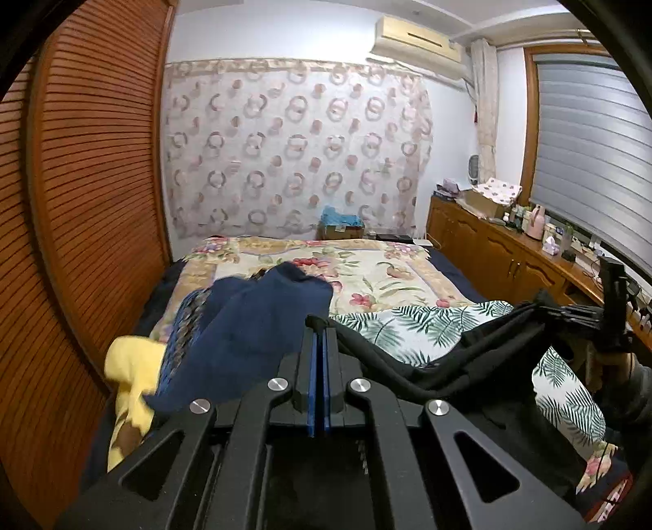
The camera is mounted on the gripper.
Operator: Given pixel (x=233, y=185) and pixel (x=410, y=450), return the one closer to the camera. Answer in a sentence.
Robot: Pixel (x=410, y=450) is nearer.
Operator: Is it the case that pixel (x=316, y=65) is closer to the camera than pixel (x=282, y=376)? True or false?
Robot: False
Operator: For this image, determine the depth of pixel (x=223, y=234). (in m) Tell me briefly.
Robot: Depth: 1.97 meters.
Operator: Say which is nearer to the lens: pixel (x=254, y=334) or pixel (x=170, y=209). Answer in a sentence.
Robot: I'd say pixel (x=254, y=334).
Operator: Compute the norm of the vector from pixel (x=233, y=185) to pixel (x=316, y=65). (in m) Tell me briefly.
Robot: About 1.16 meters.
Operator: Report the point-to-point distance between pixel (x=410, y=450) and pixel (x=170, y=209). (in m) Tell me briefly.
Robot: Approximately 2.24 meters.
